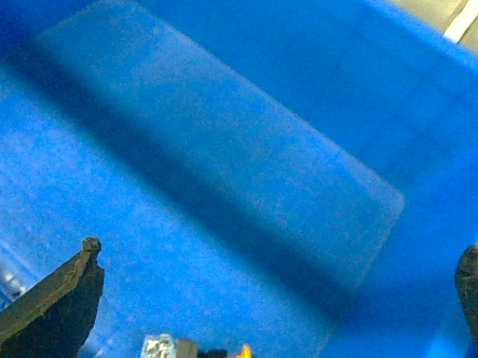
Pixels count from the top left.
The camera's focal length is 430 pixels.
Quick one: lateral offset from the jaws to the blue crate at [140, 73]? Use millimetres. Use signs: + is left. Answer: 117
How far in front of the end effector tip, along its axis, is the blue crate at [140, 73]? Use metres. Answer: 0.354
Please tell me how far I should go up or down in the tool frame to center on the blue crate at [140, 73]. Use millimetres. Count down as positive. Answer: 68
